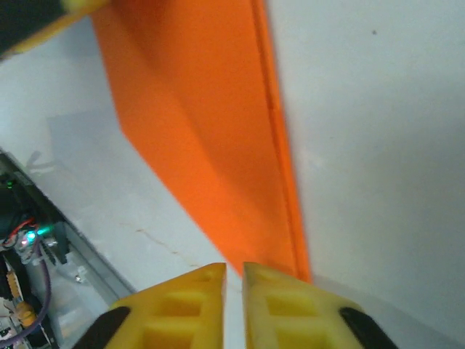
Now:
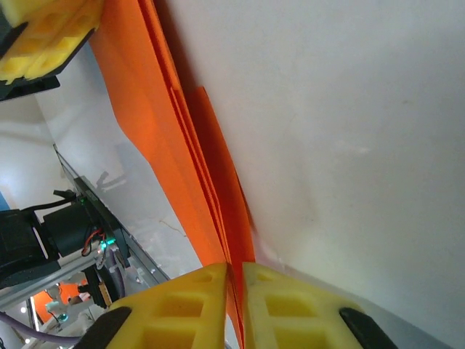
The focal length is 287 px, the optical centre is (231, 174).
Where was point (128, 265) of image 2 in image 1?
[64, 261]
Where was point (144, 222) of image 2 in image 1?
[109, 225]
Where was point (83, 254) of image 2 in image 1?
[5, 246]
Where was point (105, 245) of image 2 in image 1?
[34, 235]
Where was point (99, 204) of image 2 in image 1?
[34, 191]
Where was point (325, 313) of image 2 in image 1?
on the gripper
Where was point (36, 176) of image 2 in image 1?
out of view
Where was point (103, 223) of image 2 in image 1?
[37, 213]
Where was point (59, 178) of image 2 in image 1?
out of view
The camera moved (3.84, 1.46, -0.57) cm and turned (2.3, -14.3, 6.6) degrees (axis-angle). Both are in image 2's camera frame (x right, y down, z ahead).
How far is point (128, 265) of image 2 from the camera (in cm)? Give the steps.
Match in image 1: (64, 261)
Lens distortion: small
Corrected for the turn = (64, 261) rotated by (-2.3, 14.3, -6.6) degrees = (158, 278)
Shift in x = 158 - 128 = 30 px
Pixels from centre = 158 - 231 = -73 px
Depth = (focal length × move right - pixels from centre × move ahead) / shift = (287 × 3.84 - (-73) × (-0.57)) / 30 = (1102.08 - 41.61) / 30 = 1060.47 / 30 = 35.3 cm
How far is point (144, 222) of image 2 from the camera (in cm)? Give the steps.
Match in image 1: (109, 225)
Lens distortion: small
Corrected for the turn = (109, 225) rotated by (-2.3, 14.3, -6.6) degrees = (193, 242)
Shift in x = 193 - 144 = 49 px
Pixels from centre = 193 - 231 = -38 px
Depth = (focal length × move right - pixels from centre × move ahead) / shift = (287 × 3.84 - (-38) × (-0.57)) / 49 = (1102.08 - 21.66) / 49 = 1080.42 / 49 = 22.0 cm
